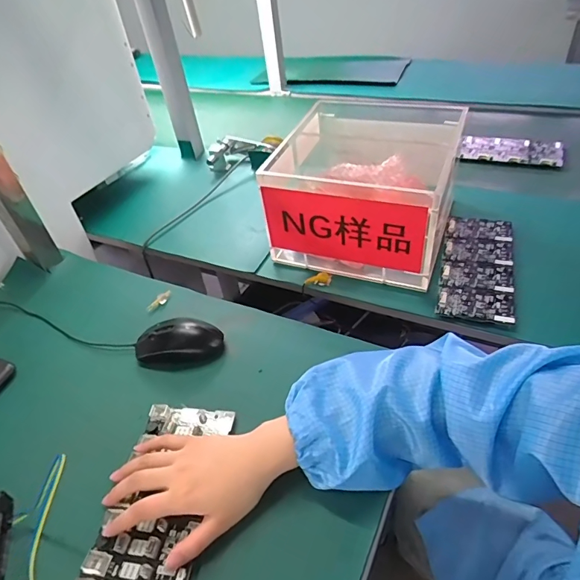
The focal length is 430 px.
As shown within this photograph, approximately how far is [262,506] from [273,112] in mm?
1157

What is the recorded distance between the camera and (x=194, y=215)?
2.785 feet

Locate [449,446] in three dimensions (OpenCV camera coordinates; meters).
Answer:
(0.150, 0.147, 0.405)

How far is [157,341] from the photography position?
544 mm

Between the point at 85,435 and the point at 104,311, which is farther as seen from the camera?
the point at 104,311

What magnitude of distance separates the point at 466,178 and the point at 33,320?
0.78 meters

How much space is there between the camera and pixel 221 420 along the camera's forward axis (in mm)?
469

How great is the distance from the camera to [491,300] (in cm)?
58.9

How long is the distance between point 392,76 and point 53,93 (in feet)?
2.78

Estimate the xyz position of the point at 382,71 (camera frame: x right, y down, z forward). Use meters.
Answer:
(0.253, -0.602, 1.186)

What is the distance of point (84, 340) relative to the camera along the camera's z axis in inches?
23.40

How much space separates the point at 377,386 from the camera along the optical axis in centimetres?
40.6

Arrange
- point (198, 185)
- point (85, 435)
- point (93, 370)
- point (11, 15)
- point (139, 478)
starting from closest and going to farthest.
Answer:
point (139, 478) < point (85, 435) < point (93, 370) < point (11, 15) < point (198, 185)

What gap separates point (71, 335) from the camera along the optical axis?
0.60m

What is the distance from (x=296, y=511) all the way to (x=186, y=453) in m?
0.12

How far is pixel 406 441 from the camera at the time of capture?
41.1cm

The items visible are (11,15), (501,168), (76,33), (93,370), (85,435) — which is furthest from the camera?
(501,168)

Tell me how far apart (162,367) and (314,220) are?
0.945 ft

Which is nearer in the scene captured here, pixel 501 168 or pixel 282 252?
pixel 282 252

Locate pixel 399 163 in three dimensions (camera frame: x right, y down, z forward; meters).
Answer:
(0.166, -0.192, 0.656)

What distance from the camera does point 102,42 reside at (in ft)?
2.50

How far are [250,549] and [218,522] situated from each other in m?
0.04

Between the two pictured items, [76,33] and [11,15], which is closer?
[11,15]
